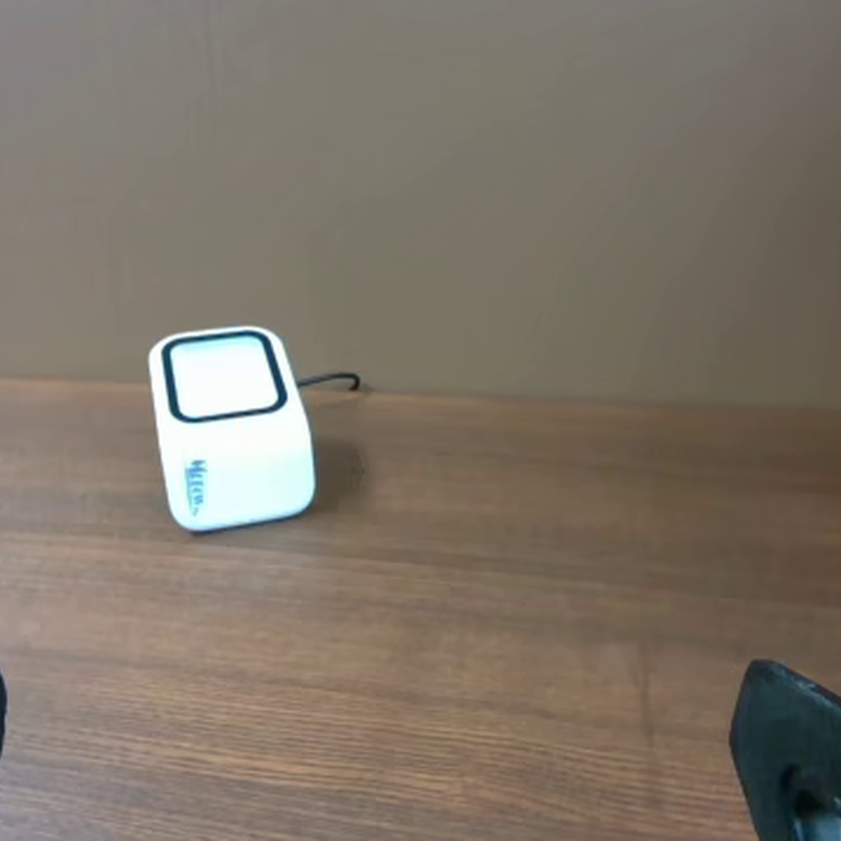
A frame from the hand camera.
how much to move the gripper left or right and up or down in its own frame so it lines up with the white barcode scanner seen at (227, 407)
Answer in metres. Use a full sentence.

To line the gripper up with the white barcode scanner seen at (227, 407) in its own frame, it should move 0.088 metres to the left and 0.115 metres down.

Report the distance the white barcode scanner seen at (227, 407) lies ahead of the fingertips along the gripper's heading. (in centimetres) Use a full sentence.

Projected onto the approach axis, the distance from the fingertips to the white barcode scanner seen at (227, 407) comes to 35.3 centimetres.

